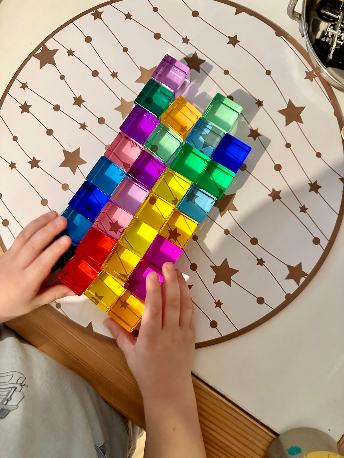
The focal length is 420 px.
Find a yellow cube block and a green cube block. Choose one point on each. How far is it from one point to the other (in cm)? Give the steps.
Yellow cube block: at (181, 117), depth ≈ 34.4 cm
Green cube block: at (215, 179), depth ≈ 34.6 cm
Offset across the image ≈ 5.9 cm
Depth offset = 34.6 − 34.4 = 0.2 cm
Straight-line distance = √(offset across the image² + depth offset²) = √(5.9² + 0.2²) = 5.9 cm
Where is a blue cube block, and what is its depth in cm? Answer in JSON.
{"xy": [89, 200], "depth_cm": 35.6}
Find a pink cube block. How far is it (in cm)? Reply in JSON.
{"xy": [112, 220], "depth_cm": 35.3}
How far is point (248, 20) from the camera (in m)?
0.365
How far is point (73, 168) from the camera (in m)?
0.374
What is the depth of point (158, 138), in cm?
35.3
